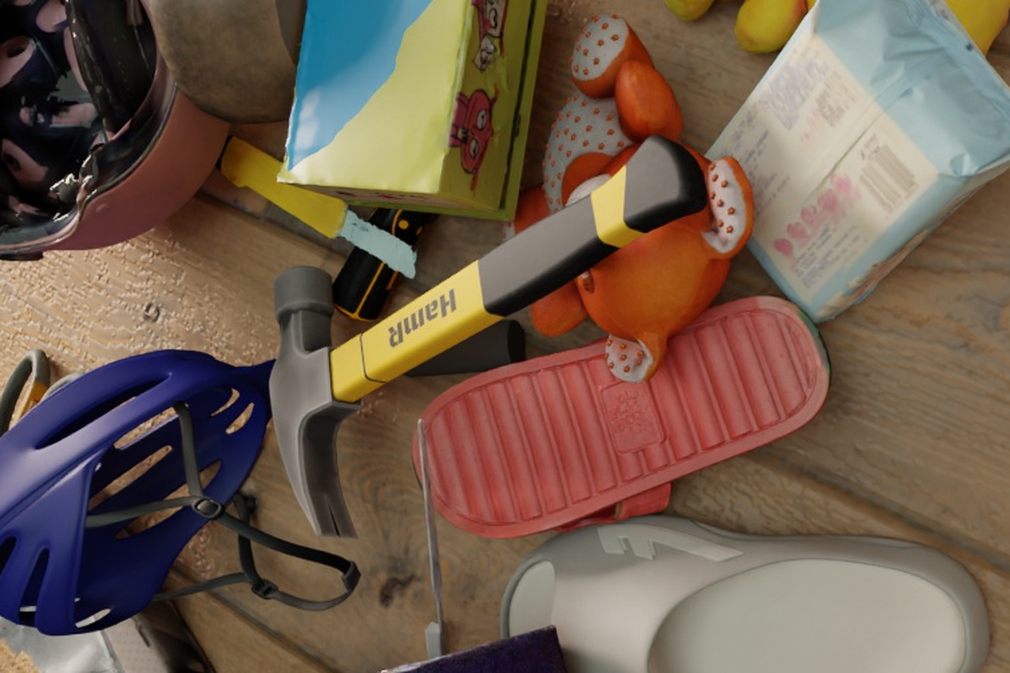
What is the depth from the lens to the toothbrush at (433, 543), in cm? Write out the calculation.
Edge pixels: (423, 420), (437, 657)
True span across the line of sight ≈ 13.8 cm
Span in pixels = sqrt((437 - 423)^2 + (657 - 420)^2) = 237 px
Focal length ≈ 1230 px
Depth = focal length * true span / span in pixels = 1230 * 13.8 / 237 = 71.6 cm
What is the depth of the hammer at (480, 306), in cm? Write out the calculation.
Edge pixels: (296, 496), (675, 141)
True span across the line of sight ≈ 26.8 cm
Span in pixels = sqrt((675 - 296)^2 + (496 - 141)^2) = 519 px
Depth = focal length * true span / span in pixels = 1230 * 26.8 / 519 = 63.5 cm
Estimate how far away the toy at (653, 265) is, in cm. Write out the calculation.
Edge pixels: (672, 89), (537, 331)
True span across the line of sight ≈ 14.7 cm
Span in pixels = sqrt((672 - 537)^2 + (331 - 89)^2) = 277 px
Depth = focal length * true span / span in pixels = 1230 * 14.7 / 277 = 65.3 cm
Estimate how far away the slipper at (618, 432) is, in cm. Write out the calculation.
Edge pixels: (428, 472), (827, 356)
True span across the line of sight ≈ 23.3 cm
Span in pixels = sqrt((827 - 428)^2 + (472 - 356)^2) = 416 px
Depth = focal length * true span / span in pixels = 1230 * 23.3 / 416 = 68.9 cm
